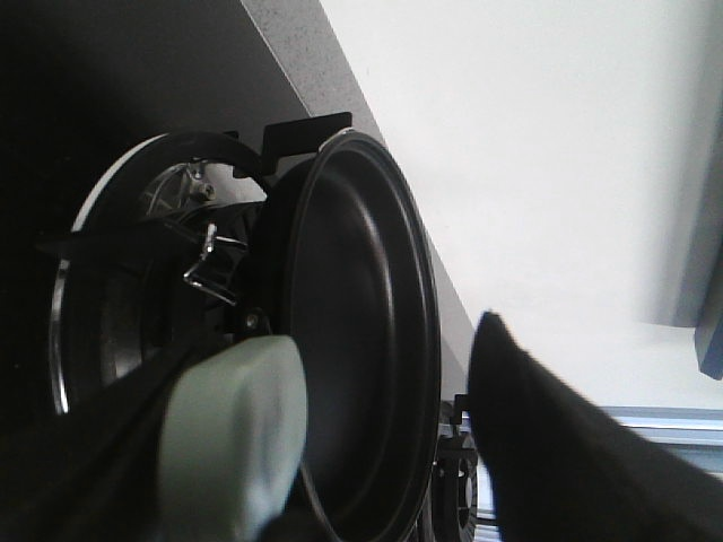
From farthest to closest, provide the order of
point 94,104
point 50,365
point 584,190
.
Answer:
point 584,190
point 94,104
point 50,365

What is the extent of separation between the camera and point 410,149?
0.54 m

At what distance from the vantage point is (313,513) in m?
0.16

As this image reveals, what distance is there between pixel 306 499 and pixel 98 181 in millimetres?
134

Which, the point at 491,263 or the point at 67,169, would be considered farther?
the point at 491,263

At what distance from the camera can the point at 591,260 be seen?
26.34 inches

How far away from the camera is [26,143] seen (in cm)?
18.1

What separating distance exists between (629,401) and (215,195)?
1.03 meters

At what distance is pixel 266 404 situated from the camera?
10.1cm

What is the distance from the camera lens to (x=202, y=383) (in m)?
0.09

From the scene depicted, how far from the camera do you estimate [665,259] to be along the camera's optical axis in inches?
25.33

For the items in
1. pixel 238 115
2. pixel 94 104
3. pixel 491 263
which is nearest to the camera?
pixel 94 104

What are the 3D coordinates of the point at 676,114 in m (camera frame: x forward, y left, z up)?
(0.458, -0.257, 0.108)

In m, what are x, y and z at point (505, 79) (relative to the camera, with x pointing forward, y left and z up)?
(0.452, -0.116, 0.135)

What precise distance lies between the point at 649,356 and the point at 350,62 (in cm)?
69.8

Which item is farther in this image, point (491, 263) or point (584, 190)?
point (491, 263)

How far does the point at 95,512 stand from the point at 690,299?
2.577 ft

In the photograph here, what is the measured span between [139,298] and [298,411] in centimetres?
10.6

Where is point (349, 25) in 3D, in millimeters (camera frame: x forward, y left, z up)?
(430, 10, 170)

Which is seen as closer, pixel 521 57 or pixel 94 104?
pixel 94 104

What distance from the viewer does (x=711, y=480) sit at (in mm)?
67

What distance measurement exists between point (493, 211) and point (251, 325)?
0.49 meters

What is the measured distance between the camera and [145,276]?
0.20 meters
